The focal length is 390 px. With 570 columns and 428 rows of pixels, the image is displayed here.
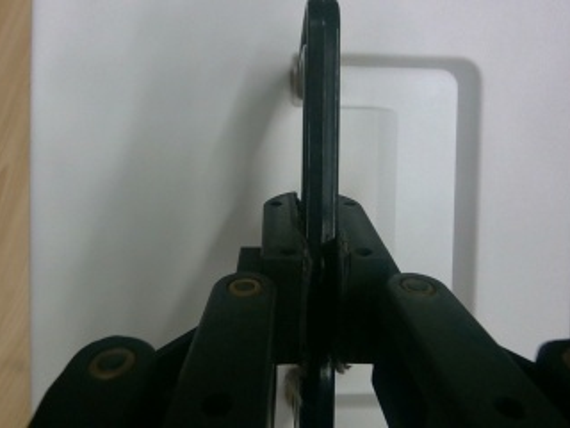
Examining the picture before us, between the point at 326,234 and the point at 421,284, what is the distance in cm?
2.4

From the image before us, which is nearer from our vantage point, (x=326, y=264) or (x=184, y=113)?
(x=326, y=264)

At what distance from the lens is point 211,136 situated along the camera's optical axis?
6.72 inches

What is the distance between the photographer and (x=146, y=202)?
0.170 m

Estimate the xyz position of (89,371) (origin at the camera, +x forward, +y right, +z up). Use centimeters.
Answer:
(5.6, -2.9, -2.3)

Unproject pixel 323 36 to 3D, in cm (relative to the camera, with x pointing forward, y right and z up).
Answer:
(8.6, 0.8, 3.9)

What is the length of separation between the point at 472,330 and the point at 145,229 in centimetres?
14.3

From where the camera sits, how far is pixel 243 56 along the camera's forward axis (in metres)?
0.170

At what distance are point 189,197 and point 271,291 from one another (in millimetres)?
110

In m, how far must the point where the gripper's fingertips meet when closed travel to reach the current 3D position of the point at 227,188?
0.070

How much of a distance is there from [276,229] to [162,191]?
0.096m

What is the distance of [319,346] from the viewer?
0.086 metres

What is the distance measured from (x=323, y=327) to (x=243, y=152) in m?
0.104

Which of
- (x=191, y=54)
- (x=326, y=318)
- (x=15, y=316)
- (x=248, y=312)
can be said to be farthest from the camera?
(x=15, y=316)

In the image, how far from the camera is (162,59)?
0.545 ft

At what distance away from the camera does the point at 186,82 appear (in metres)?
0.168

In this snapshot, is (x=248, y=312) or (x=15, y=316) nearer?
(x=248, y=312)

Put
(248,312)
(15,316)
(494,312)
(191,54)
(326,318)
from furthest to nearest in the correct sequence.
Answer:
(15,316)
(494,312)
(191,54)
(326,318)
(248,312)

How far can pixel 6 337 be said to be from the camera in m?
0.321

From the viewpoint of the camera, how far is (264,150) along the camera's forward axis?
0.174 m

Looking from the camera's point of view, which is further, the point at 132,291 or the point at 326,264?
the point at 132,291

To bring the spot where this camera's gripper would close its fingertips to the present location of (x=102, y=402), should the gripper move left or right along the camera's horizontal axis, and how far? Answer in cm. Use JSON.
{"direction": "left", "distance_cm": 3.0}

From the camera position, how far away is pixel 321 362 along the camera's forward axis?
0.086 metres

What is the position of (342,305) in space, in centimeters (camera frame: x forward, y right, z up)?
(8.0, 1.2, -1.9)

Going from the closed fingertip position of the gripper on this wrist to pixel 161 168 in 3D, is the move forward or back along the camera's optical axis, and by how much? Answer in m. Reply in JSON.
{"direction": "forward", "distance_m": 0.056}

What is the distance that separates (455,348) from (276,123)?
0.437 feet

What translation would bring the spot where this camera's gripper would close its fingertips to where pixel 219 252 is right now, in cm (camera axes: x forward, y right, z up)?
(6.1, -3.5, -1.0)
